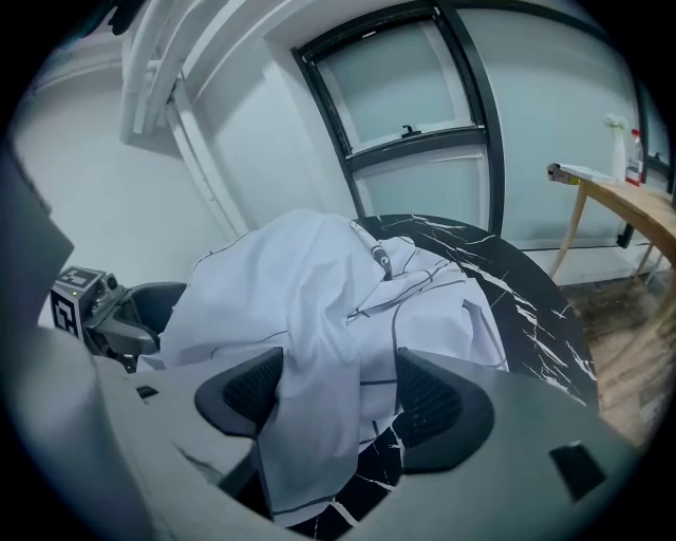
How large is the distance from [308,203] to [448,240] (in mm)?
815

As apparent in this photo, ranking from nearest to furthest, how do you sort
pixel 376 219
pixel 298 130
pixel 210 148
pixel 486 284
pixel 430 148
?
pixel 486 284 < pixel 376 219 < pixel 298 130 < pixel 430 148 < pixel 210 148

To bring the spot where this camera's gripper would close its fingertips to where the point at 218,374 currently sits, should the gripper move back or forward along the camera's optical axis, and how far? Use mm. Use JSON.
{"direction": "back", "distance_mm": 57}

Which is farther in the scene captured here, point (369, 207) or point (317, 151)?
point (369, 207)

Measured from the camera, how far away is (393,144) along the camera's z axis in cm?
75.9

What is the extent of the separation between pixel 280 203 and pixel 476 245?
1.033 meters

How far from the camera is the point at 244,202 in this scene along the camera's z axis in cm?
104.7

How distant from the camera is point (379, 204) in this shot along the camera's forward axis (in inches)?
42.12

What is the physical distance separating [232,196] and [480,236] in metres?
1.440

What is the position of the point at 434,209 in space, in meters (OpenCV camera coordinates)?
(0.649, -0.403, 0.945)

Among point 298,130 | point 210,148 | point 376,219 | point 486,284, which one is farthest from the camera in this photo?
point 210,148

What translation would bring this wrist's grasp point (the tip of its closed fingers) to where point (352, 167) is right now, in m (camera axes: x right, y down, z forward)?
(0.096, -0.712, 0.820)

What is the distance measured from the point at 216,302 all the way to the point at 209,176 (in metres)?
1.130

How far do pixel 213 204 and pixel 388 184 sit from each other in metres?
1.179

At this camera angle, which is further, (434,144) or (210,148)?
(210,148)

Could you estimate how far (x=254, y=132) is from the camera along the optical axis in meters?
0.688

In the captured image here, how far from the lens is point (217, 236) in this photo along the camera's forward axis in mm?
1158

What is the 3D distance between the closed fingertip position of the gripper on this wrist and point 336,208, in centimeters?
84.5

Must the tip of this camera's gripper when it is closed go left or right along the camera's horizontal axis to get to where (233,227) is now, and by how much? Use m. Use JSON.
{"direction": "left", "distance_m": 0.706}

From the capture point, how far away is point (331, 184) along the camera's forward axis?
0.798 metres

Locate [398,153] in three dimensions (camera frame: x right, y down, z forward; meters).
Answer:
(0.352, -0.676, 0.780)

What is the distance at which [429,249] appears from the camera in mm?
247

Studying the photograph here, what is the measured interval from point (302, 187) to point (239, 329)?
90.6cm

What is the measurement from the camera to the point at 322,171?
2.427 feet

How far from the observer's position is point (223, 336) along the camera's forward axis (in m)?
0.096

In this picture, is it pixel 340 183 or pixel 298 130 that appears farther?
pixel 340 183

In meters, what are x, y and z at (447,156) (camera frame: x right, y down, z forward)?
(0.635, -0.656, 0.707)
